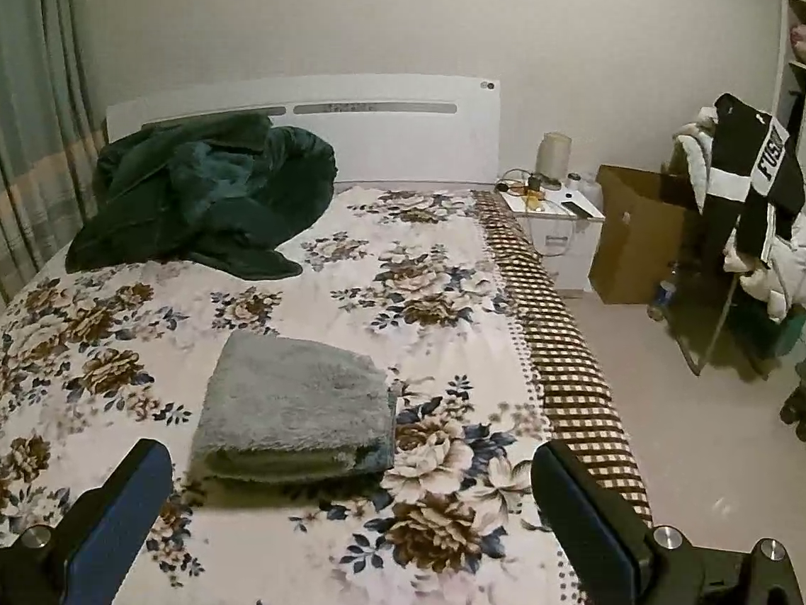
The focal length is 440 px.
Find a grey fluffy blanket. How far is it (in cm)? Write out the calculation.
Location: (291, 411)
Opposite edges: (205, 399), (393, 427)
Size in pixels = √((393 - 205)² + (427 - 399)²) = 190 px
Actual size ≈ 28.4 cm
Depth = focal length · actual size / size in pixels = 440 · 28.4 / 190 = 65.8 cm
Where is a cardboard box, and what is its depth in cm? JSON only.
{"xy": [649, 209], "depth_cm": 133.2}
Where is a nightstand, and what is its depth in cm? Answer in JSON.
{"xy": [563, 238], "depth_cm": 151.5}
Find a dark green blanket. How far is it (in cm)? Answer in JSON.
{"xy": [220, 190], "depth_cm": 124.2}
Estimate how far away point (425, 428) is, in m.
0.765
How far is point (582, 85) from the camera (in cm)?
139.3
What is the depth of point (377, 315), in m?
1.030
